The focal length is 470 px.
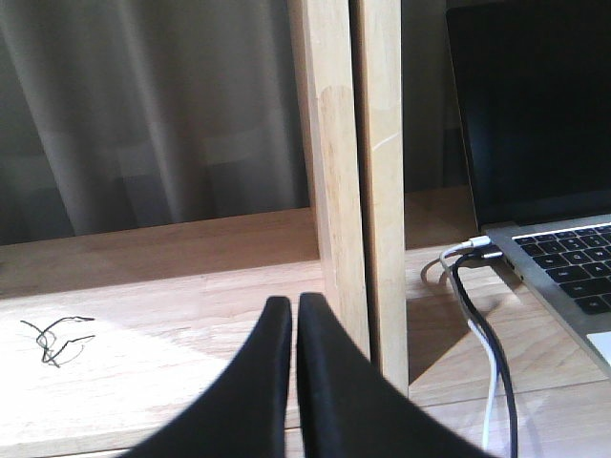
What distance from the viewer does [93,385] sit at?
341 mm

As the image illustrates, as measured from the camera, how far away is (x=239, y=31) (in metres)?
0.566

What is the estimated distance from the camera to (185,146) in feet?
2.021

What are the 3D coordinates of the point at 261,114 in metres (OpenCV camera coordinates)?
(-0.044, -0.120, 0.604)

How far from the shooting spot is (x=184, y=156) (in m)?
0.621

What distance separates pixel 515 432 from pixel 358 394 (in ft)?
0.948

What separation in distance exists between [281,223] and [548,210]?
0.276m

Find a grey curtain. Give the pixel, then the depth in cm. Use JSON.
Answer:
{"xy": [144, 105], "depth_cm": 58.9}

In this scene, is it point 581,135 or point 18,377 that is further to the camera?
point 581,135

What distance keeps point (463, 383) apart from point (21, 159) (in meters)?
0.578

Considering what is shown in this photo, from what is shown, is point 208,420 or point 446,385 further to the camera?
point 446,385

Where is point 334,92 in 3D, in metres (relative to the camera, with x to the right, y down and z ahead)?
(0.019, -0.055, 0.224)

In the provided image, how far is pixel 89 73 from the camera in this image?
0.569 m

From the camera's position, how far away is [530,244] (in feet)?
1.383

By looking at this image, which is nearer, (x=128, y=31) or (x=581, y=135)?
(x=581, y=135)

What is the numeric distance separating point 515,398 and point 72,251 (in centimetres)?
47.1

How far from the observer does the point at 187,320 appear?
1.312 feet

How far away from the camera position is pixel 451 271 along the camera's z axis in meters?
0.408
